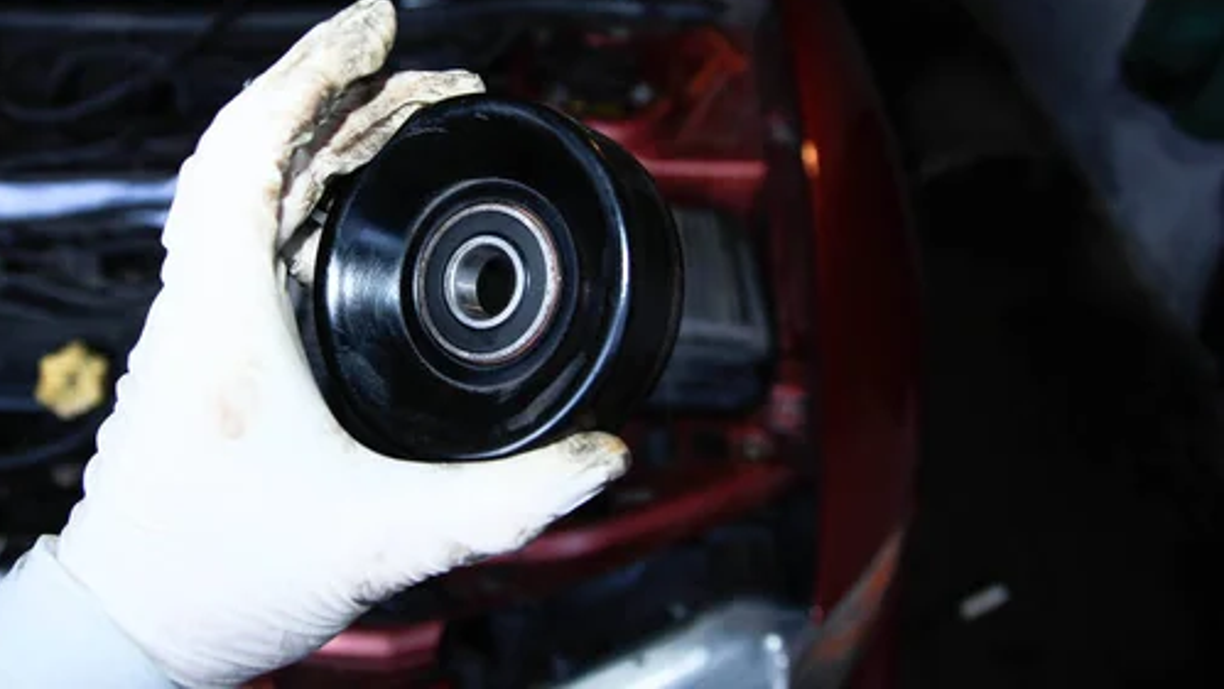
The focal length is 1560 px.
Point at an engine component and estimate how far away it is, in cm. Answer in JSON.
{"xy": [491, 283], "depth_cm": 33.6}
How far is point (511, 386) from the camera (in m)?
0.327
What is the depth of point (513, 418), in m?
0.325
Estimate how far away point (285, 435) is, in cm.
34.4
